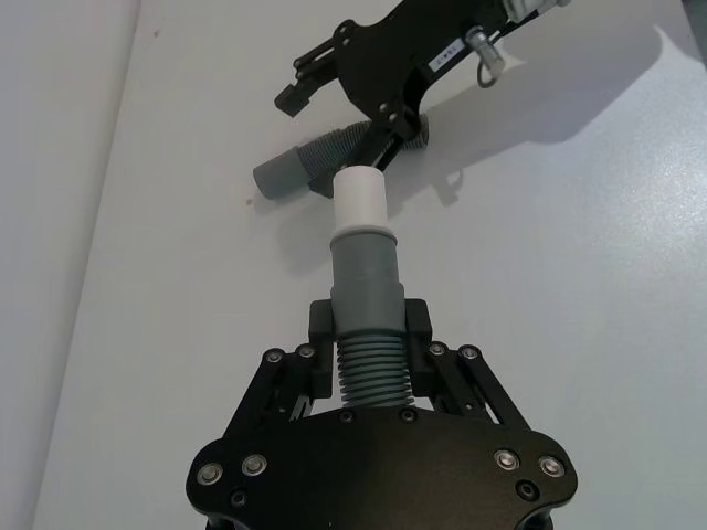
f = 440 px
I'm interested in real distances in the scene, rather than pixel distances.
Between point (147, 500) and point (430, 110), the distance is 0.352 meters.
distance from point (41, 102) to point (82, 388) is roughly 0.286 meters
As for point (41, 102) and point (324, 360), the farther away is point (41, 102).
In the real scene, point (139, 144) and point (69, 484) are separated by 0.310 meters, point to point.
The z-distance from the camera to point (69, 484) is 0.293 meters.
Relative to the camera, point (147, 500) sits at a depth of 0.278 meters.
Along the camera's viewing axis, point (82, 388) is 0.325 meters out.
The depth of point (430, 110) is 0.359 meters.
